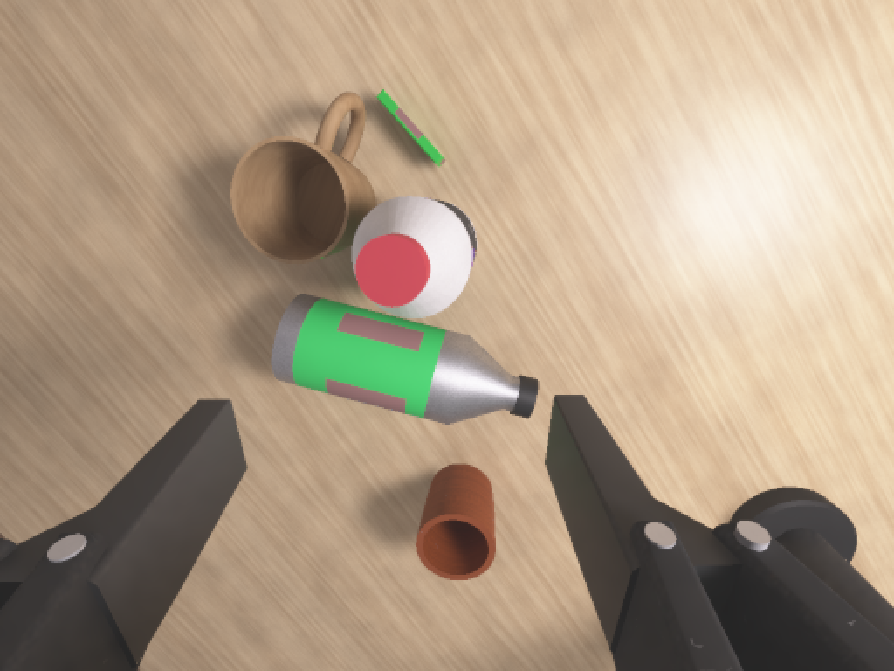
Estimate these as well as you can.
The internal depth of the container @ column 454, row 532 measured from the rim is 7 centimetres.
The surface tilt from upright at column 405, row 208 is 31 degrees.
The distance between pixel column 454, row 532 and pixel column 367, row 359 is 18 centimetres.
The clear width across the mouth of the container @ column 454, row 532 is 5 centimetres.
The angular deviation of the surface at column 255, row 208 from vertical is 2 degrees.
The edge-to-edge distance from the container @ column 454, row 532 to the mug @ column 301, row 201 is 20 centimetres.
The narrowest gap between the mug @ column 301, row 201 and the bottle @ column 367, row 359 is 3 centimetres.
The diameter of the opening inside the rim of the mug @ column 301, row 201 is 7 centimetres.
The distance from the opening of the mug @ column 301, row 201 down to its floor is 7 centimetres.
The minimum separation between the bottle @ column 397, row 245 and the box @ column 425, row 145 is 2 centimetres.
